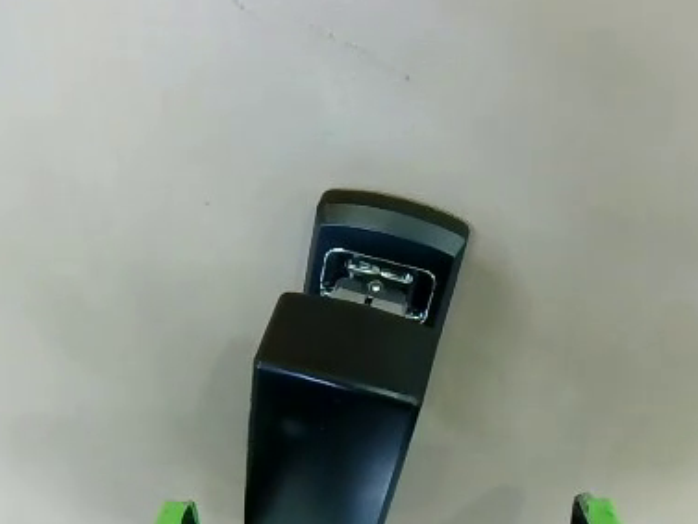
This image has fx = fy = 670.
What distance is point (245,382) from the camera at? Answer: It's roughly 6.8 in from the lens.
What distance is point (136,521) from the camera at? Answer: It's roughly 8.2 in from the lens.
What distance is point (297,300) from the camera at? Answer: It's roughly 4.4 in from the lens.
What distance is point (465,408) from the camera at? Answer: It's roughly 6.4 in from the lens.
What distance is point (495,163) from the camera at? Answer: It's roughly 5.4 in from the lens.
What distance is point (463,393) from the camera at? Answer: It's roughly 6.3 in from the lens.
